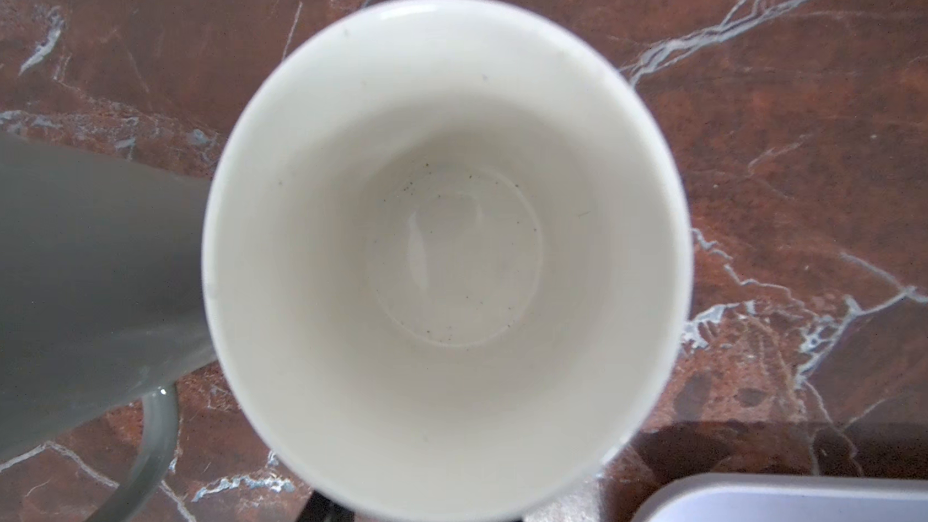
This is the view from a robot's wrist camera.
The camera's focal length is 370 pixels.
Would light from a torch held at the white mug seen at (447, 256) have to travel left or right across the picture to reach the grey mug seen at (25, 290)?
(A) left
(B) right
A
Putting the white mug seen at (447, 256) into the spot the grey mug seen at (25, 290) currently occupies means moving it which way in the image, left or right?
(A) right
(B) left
B
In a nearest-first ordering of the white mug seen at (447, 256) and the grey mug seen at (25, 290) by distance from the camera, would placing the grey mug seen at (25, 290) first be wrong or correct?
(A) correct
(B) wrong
A
